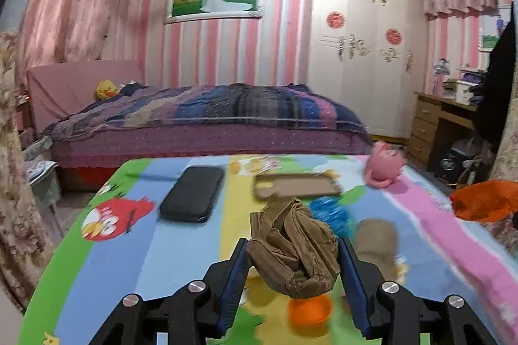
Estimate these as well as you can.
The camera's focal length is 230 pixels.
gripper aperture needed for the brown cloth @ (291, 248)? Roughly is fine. Approx. 43 mm
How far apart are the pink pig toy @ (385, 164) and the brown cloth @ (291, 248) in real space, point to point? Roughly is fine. Approx. 380 mm
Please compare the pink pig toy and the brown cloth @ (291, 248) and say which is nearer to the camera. The brown cloth
